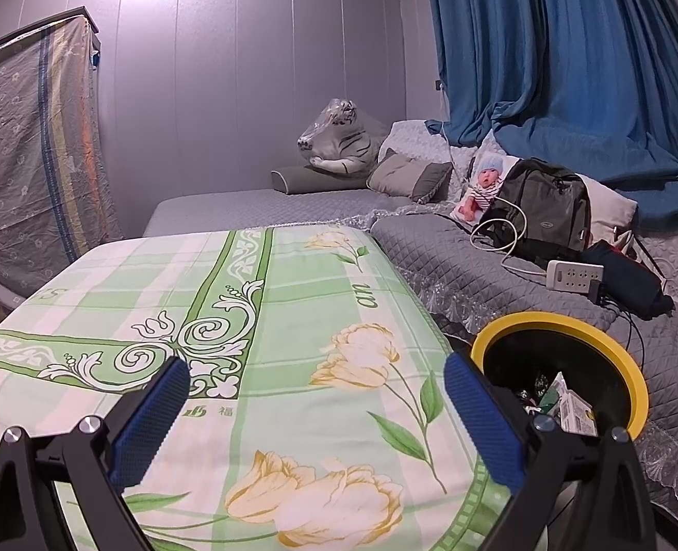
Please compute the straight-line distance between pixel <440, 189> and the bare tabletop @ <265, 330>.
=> 1523 mm
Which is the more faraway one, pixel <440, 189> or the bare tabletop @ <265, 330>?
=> Pixel <440, 189>
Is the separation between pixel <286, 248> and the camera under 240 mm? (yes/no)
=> No
